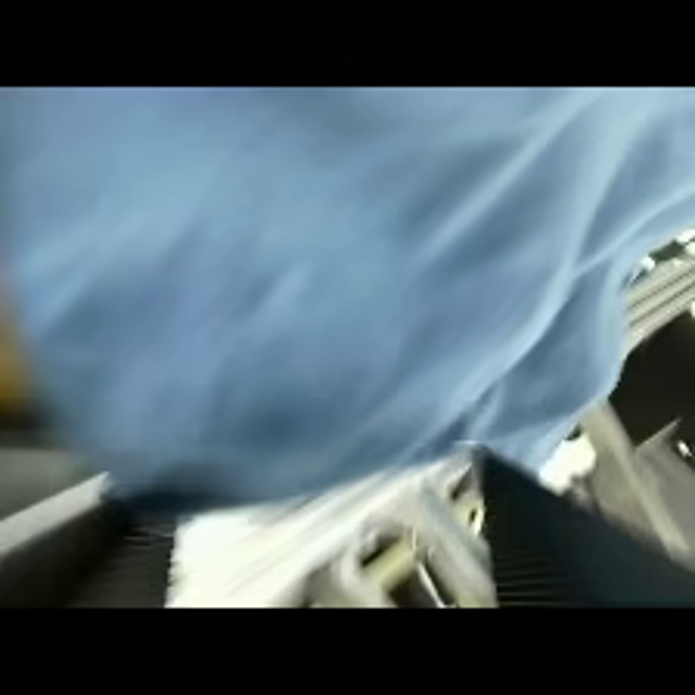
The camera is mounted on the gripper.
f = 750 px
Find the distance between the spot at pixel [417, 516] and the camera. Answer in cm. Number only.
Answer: 41.5
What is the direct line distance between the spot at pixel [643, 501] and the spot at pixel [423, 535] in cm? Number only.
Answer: 17.4
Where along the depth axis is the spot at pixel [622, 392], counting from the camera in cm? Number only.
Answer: 66.5
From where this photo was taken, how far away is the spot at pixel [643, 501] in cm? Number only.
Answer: 49.2
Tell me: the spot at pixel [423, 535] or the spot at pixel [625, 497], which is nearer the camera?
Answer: spot at pixel [423, 535]
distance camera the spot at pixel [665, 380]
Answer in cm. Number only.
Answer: 64.1
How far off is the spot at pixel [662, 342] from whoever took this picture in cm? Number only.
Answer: 63.9
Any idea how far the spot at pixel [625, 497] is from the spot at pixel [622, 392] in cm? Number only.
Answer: 18.3
